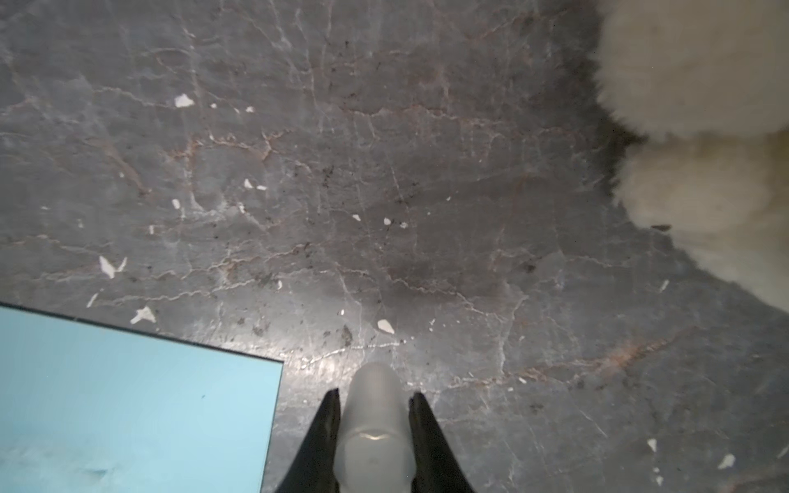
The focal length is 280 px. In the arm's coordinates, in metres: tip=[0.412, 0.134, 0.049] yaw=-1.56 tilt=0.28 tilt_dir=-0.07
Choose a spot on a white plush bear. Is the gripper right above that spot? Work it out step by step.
White plush bear: pixel (705, 189)
Spot straight below the gripper: (374, 404)
Gap right in the picture: about 0.114 m
Gap up in the picture: about 0.067 m
Picture right, in the arm's axes = (cos(yaw), sin(yaw)) = (cos(-1.56), sin(-1.56)) = (0.011, -1.000)
Picture up, in the arm's axes = (-sin(yaw), cos(yaw)) = (1.000, 0.011)
Move = gap right * picture right + gap up * picture up = 0.114 * (0.011, -1.000) + 0.067 * (1.000, 0.011) = (0.068, -0.113) m
Goal = tip + move = (0.412, 0.134) + (0.068, -0.113) = (0.480, 0.021) m
Distance to move = sqrt(0.068^2 + (-0.113)^2) = 0.132 m
Lined up (within 0.02 m)? 0.132 >= 0.02, so no
